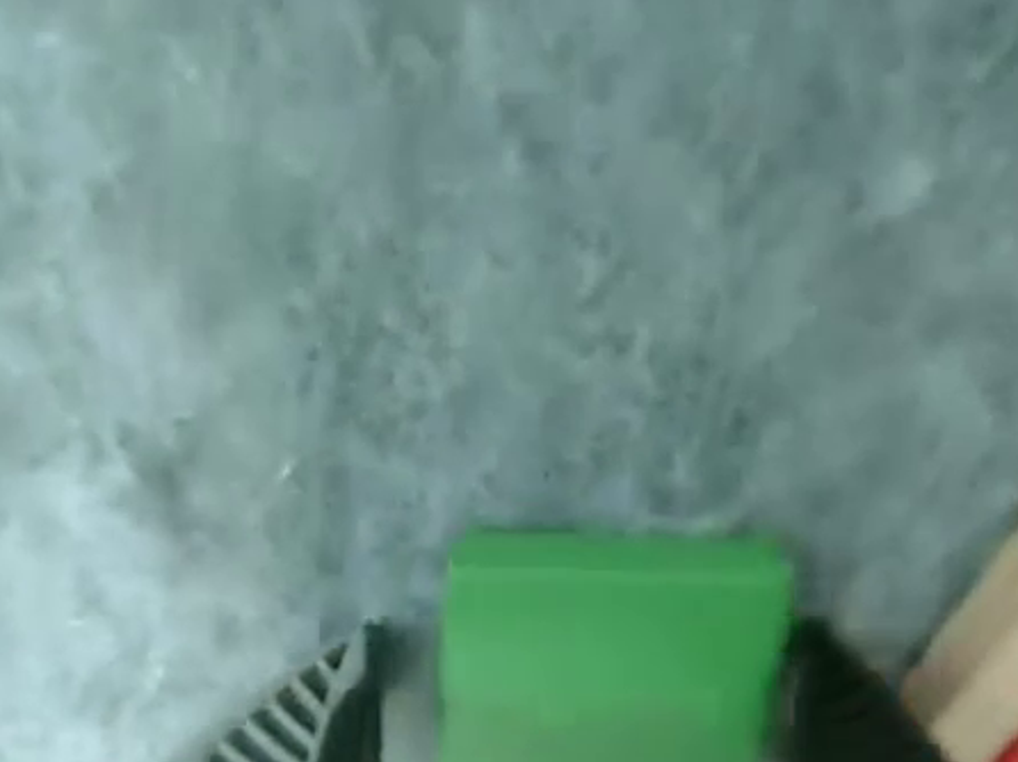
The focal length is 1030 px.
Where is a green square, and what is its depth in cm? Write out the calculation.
Pixel: (610, 665)
Opposite edges: (442, 680), (772, 690)
Apparent size = √((772 - 442)² + (690 - 680)²) = 330 px
Physical size ≈ 3.4 cm
Depth = focal length × physical size / apparent size = 1030 × 3.4 / 330 = 10.6 cm
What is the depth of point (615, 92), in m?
0.09
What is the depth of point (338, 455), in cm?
10.6
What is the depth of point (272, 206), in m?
0.09
